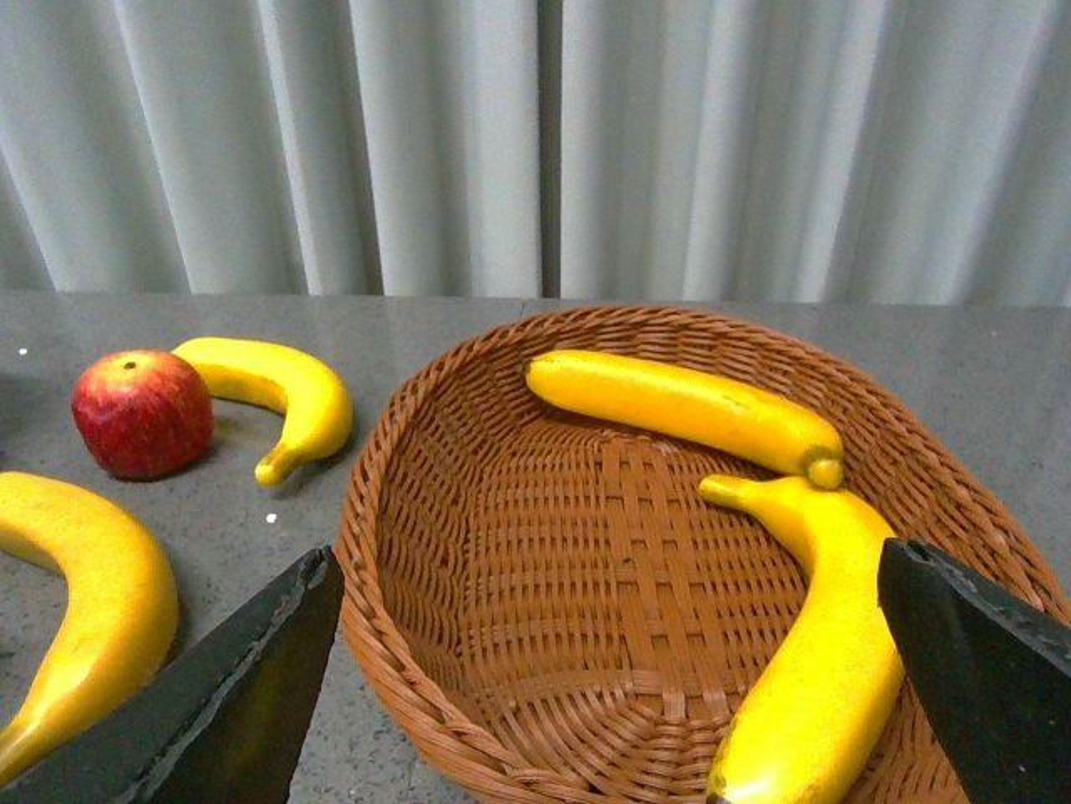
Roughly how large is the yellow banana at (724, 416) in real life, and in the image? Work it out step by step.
True span ≈ 17.7 cm
Endpoints: (533, 358), (842, 453)
Span in pixels = √((842 − 533)² + (453 − 358)²) = 323 px
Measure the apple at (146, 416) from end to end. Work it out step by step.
True span ≈ 7.4 cm
Endpoints: (115, 354), (173, 469)
Span in pixels = √((173 − 115)² + (469 − 354)²) = 129 px
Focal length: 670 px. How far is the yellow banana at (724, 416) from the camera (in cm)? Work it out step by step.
Depth = focal length × true span ÷ span in pixels = 670 × 17.7 ÷ 323 = 36.7 cm
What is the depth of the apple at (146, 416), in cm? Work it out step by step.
Depth = focal length × true span ÷ span in pixels = 670 × 7.4 ÷ 129 = 38.4 cm
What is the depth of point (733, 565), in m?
0.307
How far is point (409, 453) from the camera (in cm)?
31.5
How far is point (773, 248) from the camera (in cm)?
63.4
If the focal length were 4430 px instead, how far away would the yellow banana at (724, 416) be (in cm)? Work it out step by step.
Depth = focal length × true span ÷ span in pixels = 4430 × 17.7 ÷ 323 = 242.8 cm
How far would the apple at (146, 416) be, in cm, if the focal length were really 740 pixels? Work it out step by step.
Depth = focal length × true span ÷ span in pixels = 740 × 7.4 ÷ 129 = 42.4 cm
